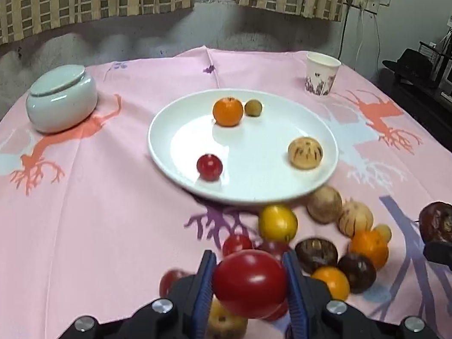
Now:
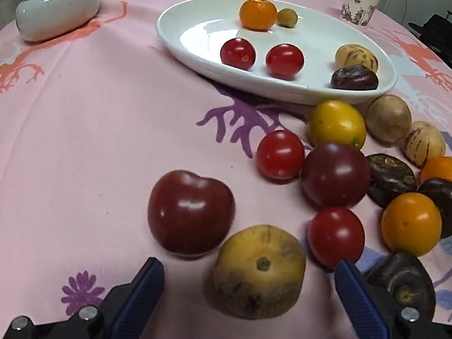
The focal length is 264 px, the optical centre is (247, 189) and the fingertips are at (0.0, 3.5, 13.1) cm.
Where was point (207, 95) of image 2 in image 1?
[189, 204]
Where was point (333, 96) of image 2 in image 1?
[278, 198]
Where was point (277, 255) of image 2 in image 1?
[230, 314]
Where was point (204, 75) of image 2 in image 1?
[186, 189]
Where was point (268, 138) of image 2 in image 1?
[229, 239]
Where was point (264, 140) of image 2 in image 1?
[227, 241]
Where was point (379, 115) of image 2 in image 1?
[315, 205]
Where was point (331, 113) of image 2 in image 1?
[271, 216]
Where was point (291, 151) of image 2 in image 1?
[242, 249]
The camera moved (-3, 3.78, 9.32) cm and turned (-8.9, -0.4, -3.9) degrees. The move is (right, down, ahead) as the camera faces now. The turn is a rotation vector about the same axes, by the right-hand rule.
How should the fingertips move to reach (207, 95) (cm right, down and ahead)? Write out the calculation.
Same point in image 1: (189, 204)
Lens distortion: too large to triangulate
Depth ≈ 18.1 cm
Right of the camera ≈ -2.9 cm
Down from the camera ≈ -6.9 cm
From the fingertips = (right, down, depth) - fingertips = (-2.9, -6.9, 18.1) - (0.0, 3.5, 13.1) = (-2.9, -10.4, 5.0) cm
Is that point where the fingertips would close? no
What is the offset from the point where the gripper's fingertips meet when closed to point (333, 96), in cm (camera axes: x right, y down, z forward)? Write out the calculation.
Same point in image 1: (278, 198)
Lens distortion: too large to triangulate
Depth ≈ 16.7 cm
Right of the camera ≈ 5.9 cm
Down from the camera ≈ -6.4 cm
From the fingertips = (right, down, depth) - fingertips = (5.9, -6.4, 16.7) - (0.0, 3.5, 13.1) = (5.9, -9.9, 3.6) cm
Is that point where the fingertips would close? no
